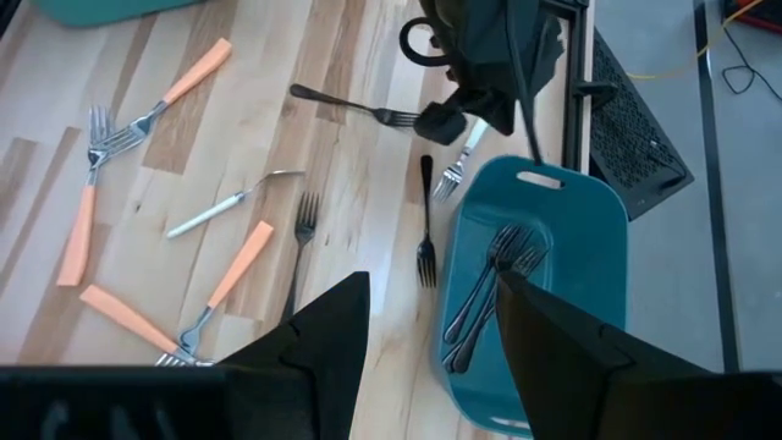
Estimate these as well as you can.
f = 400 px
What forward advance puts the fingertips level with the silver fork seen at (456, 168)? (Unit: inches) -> Approx. 17.0in.
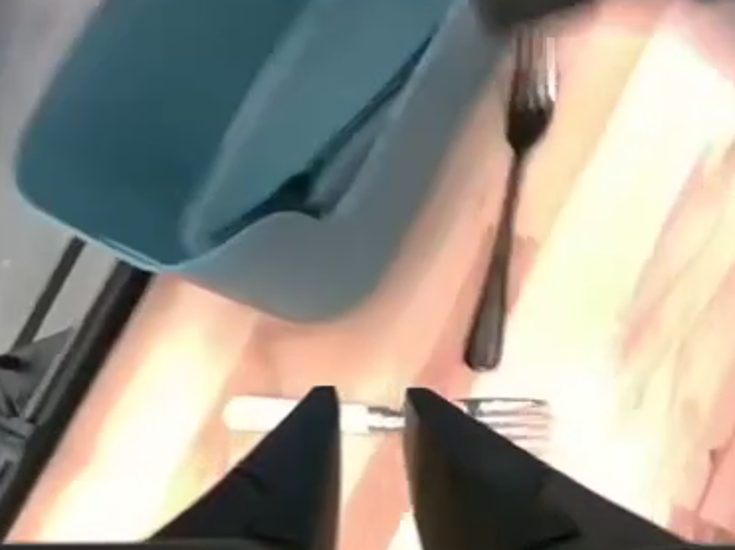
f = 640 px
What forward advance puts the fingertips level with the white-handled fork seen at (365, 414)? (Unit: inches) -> Approx. 7.2in.
